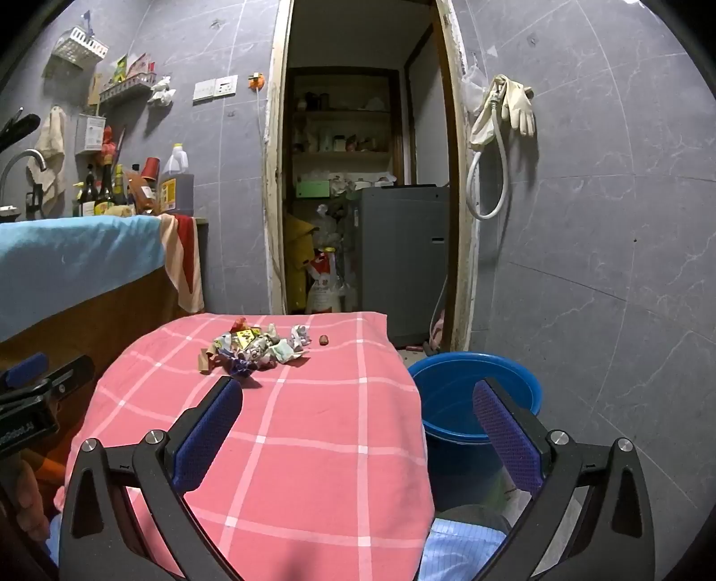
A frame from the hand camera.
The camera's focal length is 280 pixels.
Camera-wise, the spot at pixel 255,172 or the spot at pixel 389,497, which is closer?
the spot at pixel 389,497
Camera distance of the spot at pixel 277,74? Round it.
71 cm
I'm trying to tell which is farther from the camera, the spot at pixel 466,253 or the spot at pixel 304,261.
the spot at pixel 304,261
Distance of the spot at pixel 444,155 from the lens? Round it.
137 cm
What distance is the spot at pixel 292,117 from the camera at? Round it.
181 cm
